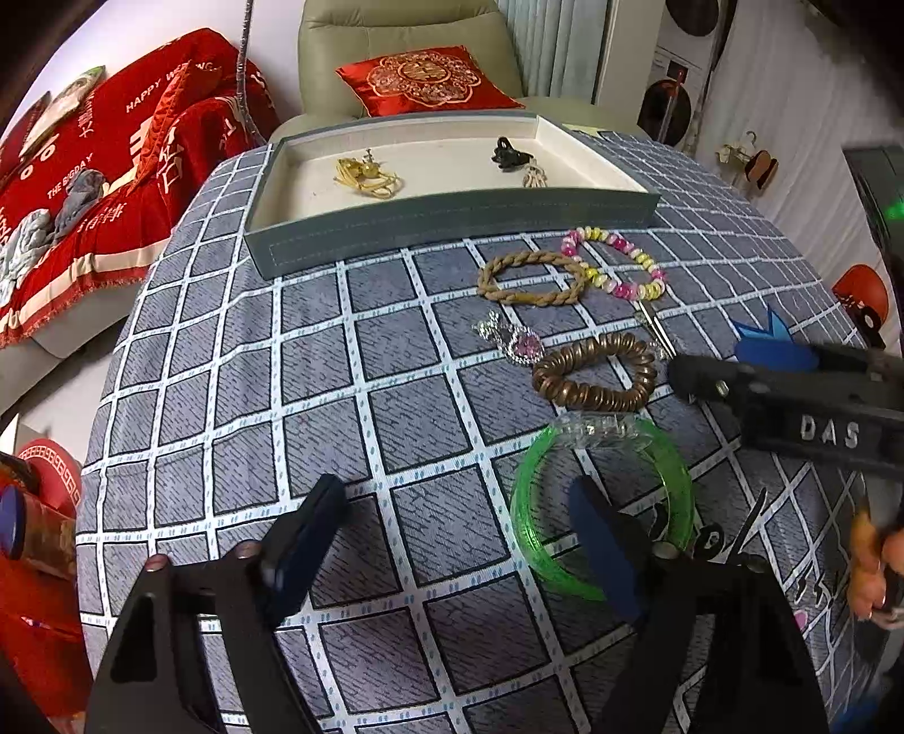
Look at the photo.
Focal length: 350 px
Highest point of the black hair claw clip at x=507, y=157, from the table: 22 mm.
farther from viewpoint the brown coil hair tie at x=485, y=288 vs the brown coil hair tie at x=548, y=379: The brown coil hair tie at x=485, y=288.
